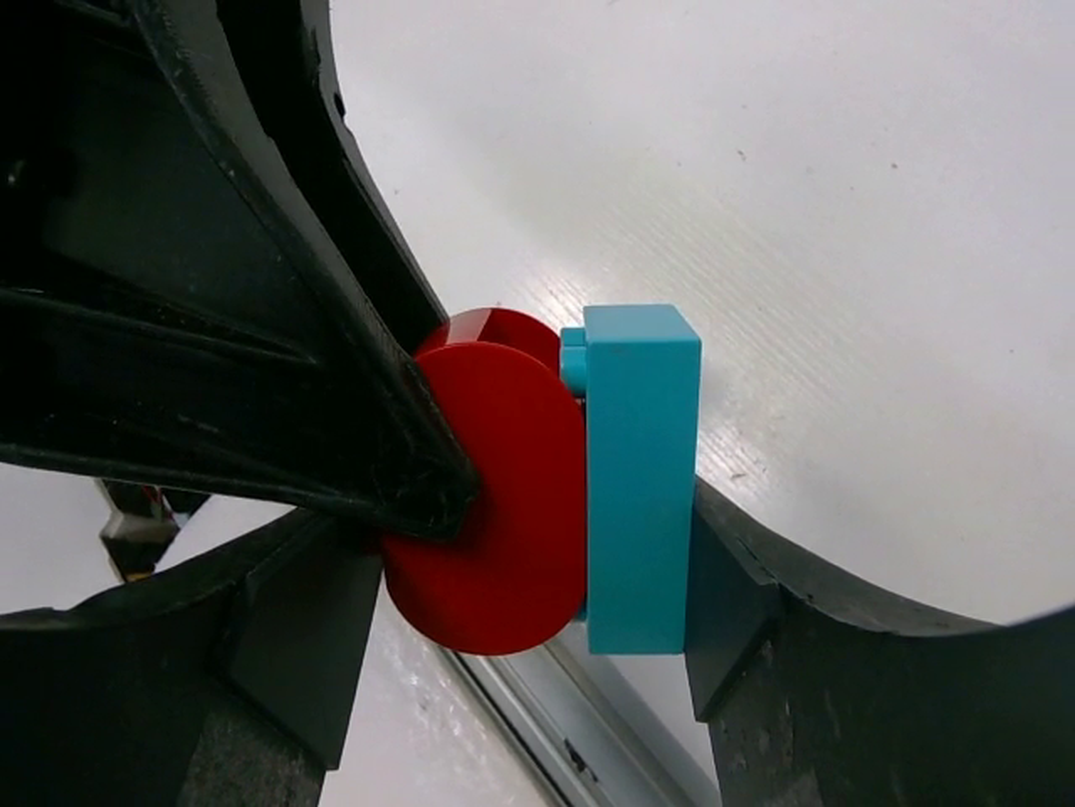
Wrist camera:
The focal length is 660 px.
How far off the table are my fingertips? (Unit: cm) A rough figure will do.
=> About 19 cm.
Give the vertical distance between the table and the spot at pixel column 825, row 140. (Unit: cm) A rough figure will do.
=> About 0 cm.
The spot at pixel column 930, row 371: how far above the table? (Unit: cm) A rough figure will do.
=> About 0 cm.
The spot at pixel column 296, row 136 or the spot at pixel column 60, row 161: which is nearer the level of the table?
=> The spot at pixel column 296, row 136.
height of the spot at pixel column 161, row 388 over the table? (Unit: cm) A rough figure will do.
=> About 26 cm.
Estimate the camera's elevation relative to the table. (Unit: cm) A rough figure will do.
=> About 34 cm.
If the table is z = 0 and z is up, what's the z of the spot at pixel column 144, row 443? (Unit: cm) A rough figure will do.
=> About 26 cm.
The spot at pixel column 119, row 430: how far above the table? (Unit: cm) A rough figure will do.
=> About 26 cm.
